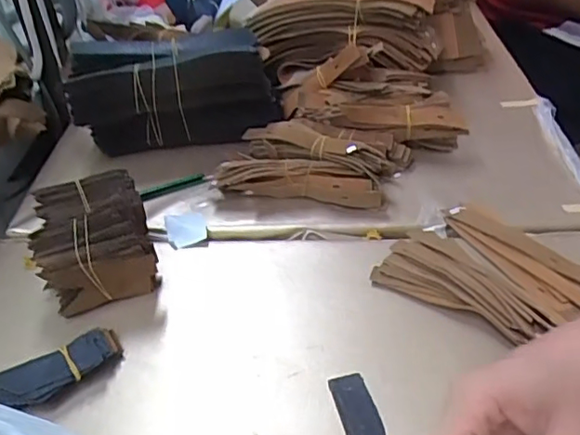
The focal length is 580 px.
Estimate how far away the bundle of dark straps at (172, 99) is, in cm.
59.8
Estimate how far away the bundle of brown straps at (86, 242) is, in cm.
46.1
